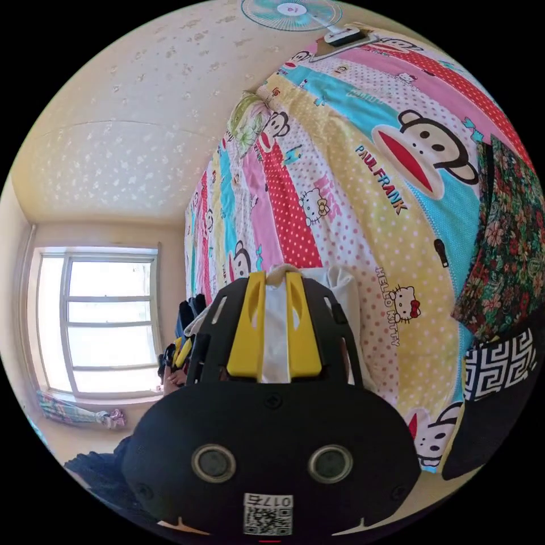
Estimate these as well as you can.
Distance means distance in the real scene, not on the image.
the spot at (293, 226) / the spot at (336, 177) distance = 0.146 m
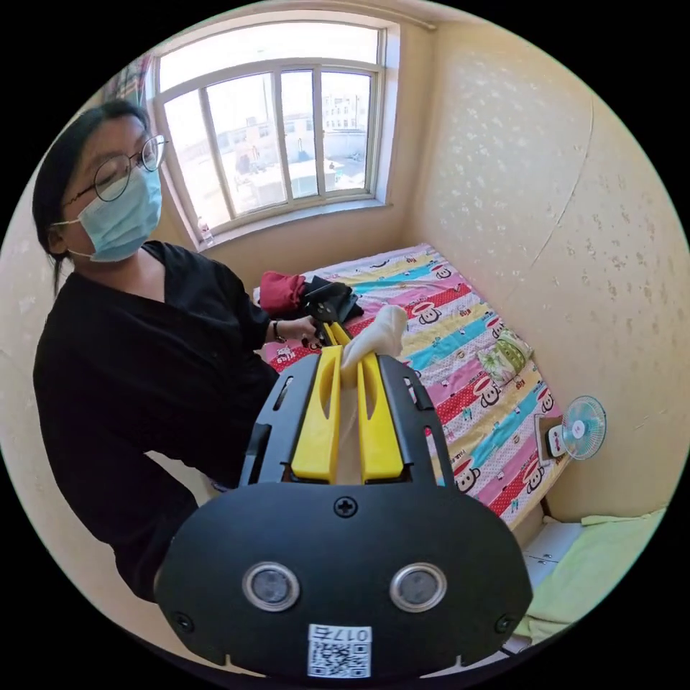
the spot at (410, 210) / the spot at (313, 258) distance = 1.067 m
